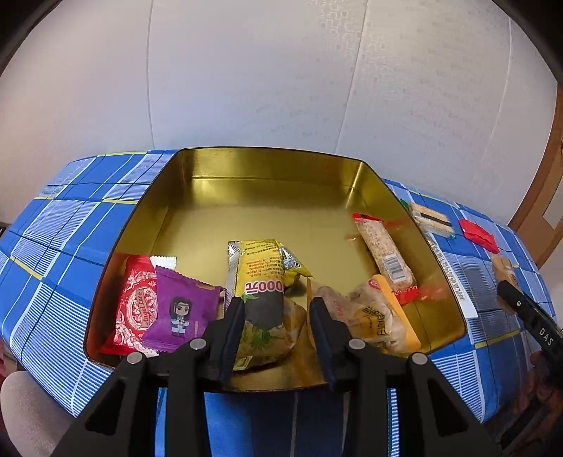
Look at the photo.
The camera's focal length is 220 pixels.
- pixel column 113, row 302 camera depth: 4.8 inches.
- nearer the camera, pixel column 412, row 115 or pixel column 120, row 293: Pixel column 120, row 293.
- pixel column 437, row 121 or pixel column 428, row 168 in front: Pixel column 437, row 121.
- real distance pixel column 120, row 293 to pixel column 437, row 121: 22.4 inches.
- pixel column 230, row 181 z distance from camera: 11.7 inches.
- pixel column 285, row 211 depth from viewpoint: 10.5 inches.
